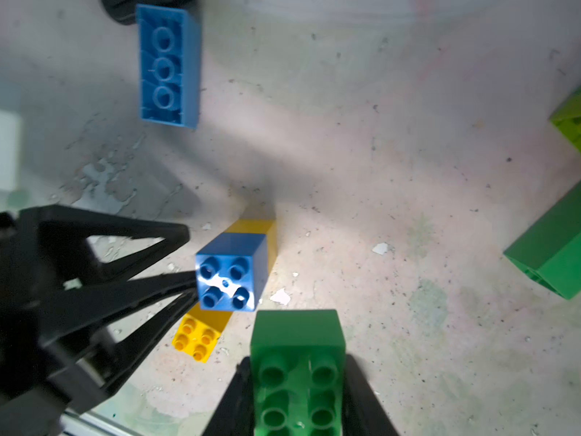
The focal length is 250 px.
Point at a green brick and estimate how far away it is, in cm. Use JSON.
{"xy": [296, 346], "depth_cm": 7.6}
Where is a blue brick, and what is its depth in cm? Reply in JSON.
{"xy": [168, 29], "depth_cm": 16.0}
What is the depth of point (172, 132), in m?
0.200
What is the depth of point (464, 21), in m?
0.164
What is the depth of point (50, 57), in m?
0.196
